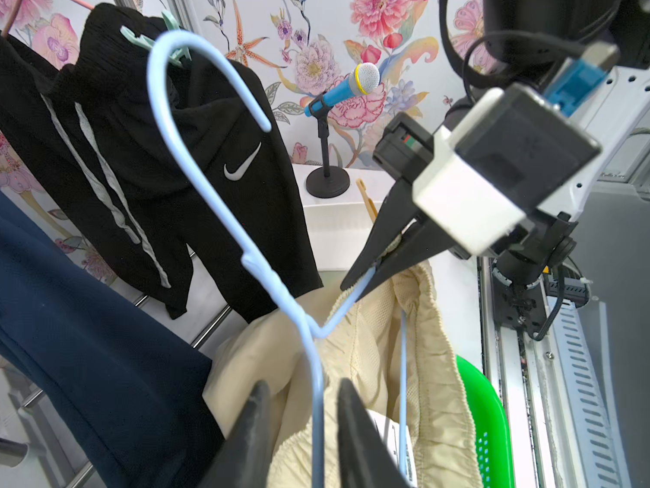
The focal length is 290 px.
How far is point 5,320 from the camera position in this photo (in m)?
0.160

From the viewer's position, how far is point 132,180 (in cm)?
32.3

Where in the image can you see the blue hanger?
(252, 265)

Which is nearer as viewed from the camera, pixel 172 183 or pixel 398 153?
pixel 398 153

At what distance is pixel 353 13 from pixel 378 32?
0.066 m

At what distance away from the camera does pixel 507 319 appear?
0.478 metres

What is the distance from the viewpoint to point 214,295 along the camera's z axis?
0.559 meters

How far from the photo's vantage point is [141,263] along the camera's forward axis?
17.05 inches

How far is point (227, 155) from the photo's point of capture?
296mm

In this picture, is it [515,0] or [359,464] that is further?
[515,0]

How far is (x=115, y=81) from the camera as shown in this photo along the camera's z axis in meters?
0.257

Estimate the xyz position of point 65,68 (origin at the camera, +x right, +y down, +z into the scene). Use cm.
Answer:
(-24.4, -15.4, 24.9)

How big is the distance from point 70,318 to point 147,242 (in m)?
0.221

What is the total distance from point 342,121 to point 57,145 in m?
0.612

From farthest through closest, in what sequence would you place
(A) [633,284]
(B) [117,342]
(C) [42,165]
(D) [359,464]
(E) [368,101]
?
(E) [368,101] → (A) [633,284] → (C) [42,165] → (B) [117,342] → (D) [359,464]

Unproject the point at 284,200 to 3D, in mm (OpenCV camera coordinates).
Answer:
(-47, -47, 326)

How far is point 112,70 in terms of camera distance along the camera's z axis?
0.249m

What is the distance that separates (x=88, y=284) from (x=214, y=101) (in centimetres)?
17.0
